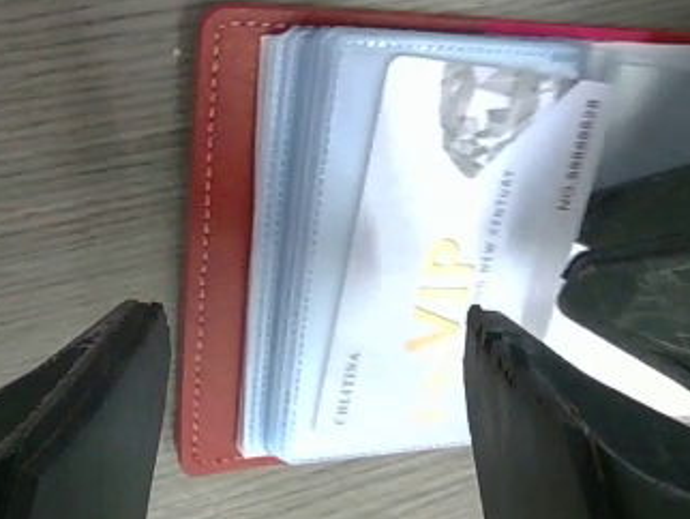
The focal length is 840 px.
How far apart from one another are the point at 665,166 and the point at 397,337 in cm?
7.9

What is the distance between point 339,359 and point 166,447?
0.148 ft

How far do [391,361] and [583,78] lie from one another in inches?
2.91

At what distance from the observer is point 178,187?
0.552ft

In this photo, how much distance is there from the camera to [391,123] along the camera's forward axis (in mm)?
165

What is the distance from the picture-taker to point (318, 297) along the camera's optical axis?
0.178 m

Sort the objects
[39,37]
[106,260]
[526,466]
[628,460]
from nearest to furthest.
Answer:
[628,460] → [526,466] → [39,37] → [106,260]

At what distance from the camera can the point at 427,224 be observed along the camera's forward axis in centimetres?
17.7

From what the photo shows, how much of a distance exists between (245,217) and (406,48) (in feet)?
0.153

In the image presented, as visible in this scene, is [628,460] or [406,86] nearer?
[628,460]

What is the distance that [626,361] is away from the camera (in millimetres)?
208

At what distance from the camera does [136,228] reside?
0.553 feet

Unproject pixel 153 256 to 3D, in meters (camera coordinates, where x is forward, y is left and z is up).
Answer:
(0.172, 0.039, 0.001)

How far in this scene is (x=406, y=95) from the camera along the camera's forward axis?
16.4 cm

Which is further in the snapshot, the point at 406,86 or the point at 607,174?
the point at 607,174

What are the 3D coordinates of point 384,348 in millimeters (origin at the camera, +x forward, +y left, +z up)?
(187, -9, -19)

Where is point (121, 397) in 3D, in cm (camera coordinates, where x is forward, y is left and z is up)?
(11.4, 3.0, -1.9)

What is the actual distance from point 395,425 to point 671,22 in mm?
112

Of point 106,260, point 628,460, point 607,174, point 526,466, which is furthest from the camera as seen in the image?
point 607,174

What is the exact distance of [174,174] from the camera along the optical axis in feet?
0.547

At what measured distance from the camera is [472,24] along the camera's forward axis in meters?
0.174
